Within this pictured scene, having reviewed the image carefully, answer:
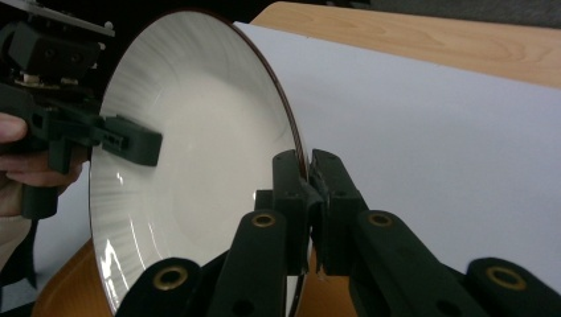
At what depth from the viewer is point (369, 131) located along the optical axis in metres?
0.29

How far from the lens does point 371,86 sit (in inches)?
12.89

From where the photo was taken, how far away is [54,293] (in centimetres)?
33.3

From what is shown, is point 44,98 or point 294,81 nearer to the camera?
point 44,98

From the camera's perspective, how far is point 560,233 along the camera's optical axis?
0.19m

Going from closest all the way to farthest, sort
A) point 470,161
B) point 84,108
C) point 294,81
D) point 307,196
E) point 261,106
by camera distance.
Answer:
point 307,196
point 261,106
point 84,108
point 470,161
point 294,81

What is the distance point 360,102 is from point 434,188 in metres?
0.13

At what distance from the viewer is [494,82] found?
270 mm

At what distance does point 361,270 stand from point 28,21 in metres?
0.26

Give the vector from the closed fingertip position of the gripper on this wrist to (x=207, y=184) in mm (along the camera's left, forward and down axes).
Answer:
(53, 63, 10)

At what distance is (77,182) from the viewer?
45.2cm

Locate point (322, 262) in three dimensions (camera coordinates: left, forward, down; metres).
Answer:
(-0.012, 0.080, 0.029)

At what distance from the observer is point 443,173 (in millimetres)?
240

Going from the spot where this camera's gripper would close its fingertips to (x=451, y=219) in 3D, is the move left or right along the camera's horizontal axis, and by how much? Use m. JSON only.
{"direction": "right", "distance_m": 0.122}

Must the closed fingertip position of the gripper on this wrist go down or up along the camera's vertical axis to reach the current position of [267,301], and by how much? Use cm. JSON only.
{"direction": "down", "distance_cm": 1.7}

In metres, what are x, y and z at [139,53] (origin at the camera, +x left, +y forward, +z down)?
(0.089, 0.181, -0.066)

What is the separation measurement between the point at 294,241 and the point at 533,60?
1.151 feet

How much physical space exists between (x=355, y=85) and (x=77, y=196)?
0.43 meters

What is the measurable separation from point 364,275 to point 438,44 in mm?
370

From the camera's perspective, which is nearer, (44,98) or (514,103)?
(44,98)

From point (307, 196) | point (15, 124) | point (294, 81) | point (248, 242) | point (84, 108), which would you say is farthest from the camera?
point (294, 81)

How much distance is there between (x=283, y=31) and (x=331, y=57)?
164 millimetres

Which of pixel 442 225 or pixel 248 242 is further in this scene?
pixel 442 225

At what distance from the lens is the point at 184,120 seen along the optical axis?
183 millimetres

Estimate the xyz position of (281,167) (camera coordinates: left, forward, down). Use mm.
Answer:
(0, 95, 3)

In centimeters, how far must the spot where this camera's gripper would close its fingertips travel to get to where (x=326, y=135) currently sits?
20.7

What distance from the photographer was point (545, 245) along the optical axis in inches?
7.42
